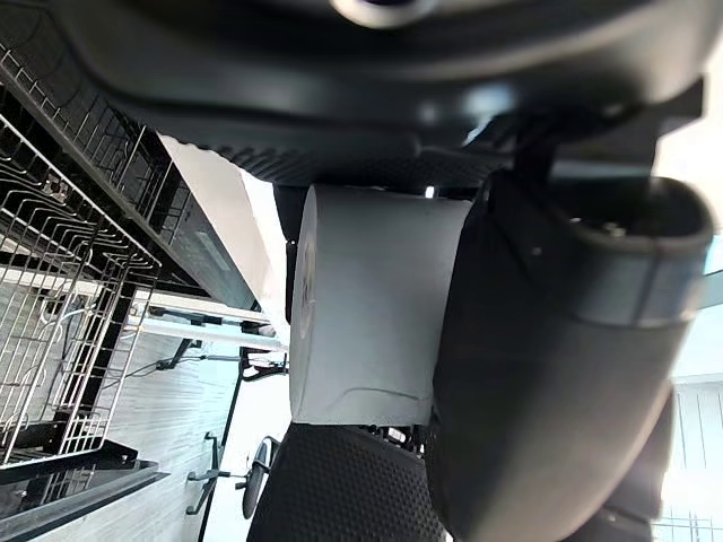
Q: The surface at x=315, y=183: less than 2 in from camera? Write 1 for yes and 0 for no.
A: 0
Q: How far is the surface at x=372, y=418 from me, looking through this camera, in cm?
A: 7.7 cm
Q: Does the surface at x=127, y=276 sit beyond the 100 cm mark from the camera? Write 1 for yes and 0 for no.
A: 0
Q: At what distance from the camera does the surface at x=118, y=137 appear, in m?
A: 0.252 m
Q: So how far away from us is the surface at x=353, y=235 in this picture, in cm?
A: 7.3 cm
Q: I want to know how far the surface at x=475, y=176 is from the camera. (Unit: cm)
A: 7.2 cm
